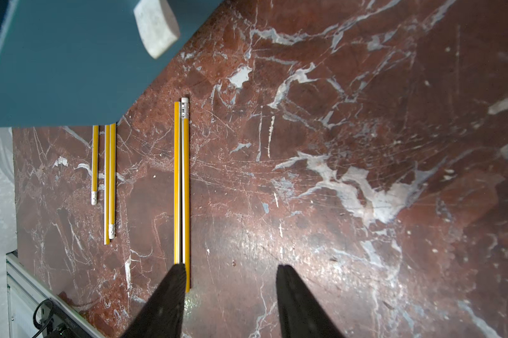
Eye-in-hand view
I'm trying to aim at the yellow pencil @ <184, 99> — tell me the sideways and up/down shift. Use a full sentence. For the TCP to aim directly at the yellow pencil @ <184, 99>, the required in-plane correction is 4.7 centimeters left and 3.8 centimeters up.
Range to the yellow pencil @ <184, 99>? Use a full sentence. Relative to the camera, the yellow pencil @ <184, 99> sits at a depth of 20.9 centimeters.
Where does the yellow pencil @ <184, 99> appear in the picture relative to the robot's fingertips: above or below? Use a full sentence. The yellow pencil @ <184, 99> appears above the robot's fingertips in the picture.
